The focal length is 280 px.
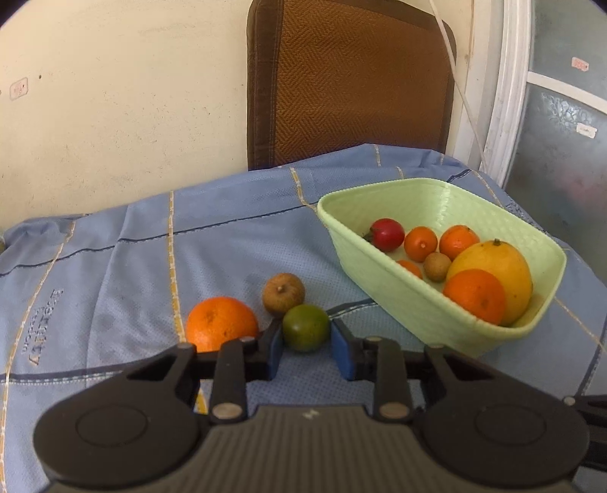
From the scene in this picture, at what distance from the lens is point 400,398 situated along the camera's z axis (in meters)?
0.064

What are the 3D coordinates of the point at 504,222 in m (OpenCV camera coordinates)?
(0.185, -0.037, 0.222)

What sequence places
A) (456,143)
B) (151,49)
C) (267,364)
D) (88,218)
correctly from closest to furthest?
(267,364), (151,49), (88,218), (456,143)

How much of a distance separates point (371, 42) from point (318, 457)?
17.11 inches

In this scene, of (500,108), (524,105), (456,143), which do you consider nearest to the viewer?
(524,105)

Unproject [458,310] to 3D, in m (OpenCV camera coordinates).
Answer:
(0.067, 0.022, 0.115)

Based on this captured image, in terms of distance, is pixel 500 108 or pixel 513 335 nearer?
pixel 513 335

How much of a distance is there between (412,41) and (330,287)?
0.401 metres

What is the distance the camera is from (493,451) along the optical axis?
4.0 cm

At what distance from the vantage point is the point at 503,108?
373mm

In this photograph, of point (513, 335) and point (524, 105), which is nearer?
point (513, 335)

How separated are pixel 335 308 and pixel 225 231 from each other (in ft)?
0.469

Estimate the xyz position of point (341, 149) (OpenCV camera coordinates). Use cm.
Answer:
(4.7, -16.8, 40.1)

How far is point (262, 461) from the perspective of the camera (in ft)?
0.147

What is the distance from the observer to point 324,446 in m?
0.050

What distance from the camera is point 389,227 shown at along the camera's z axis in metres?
0.227

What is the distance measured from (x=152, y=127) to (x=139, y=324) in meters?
0.253

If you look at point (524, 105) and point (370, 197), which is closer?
point (370, 197)

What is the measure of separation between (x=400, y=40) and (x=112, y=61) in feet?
1.287

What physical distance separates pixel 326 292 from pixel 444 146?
451 millimetres

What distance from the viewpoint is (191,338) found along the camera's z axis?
5.22 inches

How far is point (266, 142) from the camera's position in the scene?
346 millimetres

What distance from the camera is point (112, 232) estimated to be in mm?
264
